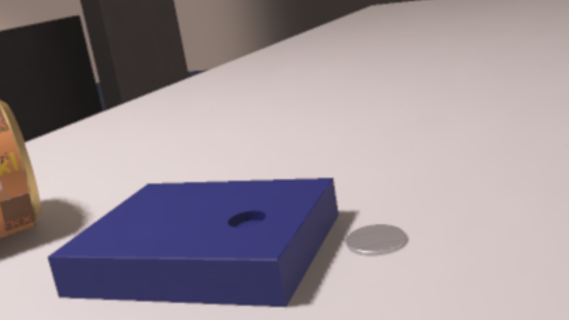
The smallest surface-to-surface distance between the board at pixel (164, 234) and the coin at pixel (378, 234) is 11 millimetres.
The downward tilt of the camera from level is 18°.
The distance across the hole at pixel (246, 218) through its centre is 17 millimetres.
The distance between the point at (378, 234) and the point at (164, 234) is 91 millimetres.
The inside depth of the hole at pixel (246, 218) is 5 millimetres.
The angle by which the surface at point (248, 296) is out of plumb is 0°.
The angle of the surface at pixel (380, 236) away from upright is 90°.
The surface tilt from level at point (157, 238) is 0°.
